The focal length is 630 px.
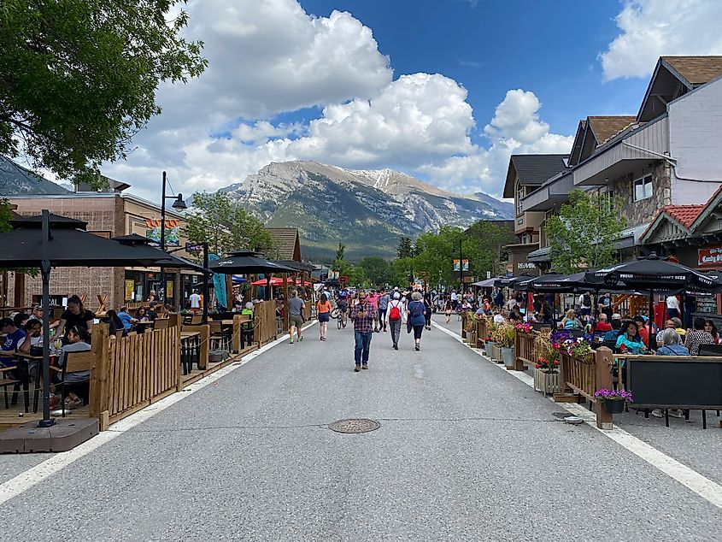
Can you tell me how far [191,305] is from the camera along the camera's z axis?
1115 inches

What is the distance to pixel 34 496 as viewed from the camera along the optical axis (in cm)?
573

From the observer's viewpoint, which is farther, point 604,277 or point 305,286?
point 305,286

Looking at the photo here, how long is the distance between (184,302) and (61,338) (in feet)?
93.5

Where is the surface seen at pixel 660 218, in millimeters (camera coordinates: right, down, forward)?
(10415, -1825, 22031)

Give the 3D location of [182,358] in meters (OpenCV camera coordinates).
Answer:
(-3.96, 1.94, 14.05)

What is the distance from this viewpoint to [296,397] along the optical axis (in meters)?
10.5

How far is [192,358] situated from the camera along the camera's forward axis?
47.9ft

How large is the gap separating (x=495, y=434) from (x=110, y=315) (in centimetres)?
684

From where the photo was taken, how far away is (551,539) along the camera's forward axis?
15.3 feet

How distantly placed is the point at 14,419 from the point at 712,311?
66.6ft

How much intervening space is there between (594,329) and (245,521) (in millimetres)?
11639

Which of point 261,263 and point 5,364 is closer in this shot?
point 5,364

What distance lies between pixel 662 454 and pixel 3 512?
6.64 metres

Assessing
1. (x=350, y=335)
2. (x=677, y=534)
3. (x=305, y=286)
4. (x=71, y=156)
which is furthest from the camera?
(x=305, y=286)

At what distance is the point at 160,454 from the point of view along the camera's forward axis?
23.3 feet

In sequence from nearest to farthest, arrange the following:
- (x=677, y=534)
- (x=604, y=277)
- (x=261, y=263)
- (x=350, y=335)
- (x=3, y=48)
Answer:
(x=677, y=534) < (x=3, y=48) < (x=604, y=277) < (x=261, y=263) < (x=350, y=335)

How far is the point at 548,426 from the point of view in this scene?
335 inches

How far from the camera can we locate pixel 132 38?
946 centimetres

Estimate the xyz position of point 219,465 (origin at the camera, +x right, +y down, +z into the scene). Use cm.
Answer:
(-148, 203, 661)

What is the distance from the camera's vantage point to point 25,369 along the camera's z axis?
9.59 meters

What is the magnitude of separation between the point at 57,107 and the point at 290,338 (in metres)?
13.8

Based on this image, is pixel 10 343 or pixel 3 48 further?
pixel 10 343
